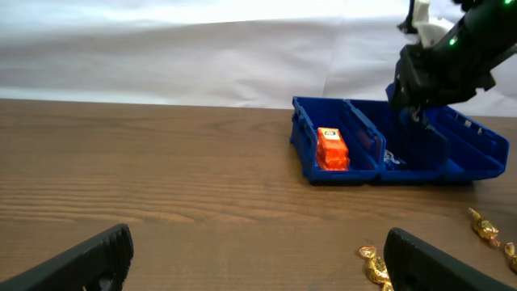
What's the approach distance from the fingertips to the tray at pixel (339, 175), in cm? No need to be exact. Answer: around 25 centimeters
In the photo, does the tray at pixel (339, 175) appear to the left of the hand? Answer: no
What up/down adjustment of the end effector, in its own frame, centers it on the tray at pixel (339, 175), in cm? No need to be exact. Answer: down by 13 centimeters
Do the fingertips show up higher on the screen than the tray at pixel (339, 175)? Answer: no
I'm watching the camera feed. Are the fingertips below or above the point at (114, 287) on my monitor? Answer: above
